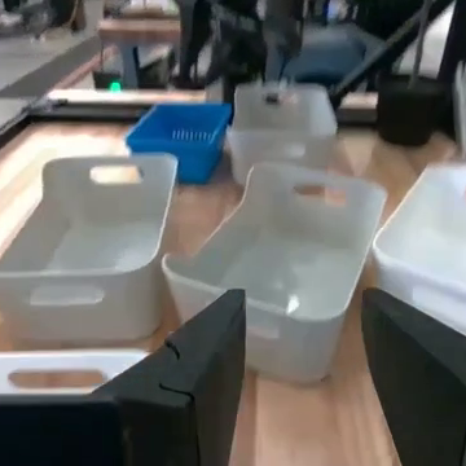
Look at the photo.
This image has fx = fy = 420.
State the distance between the gripper fingertips and the white basket seen at (286, 250). Use millimetres.
341 millimetres
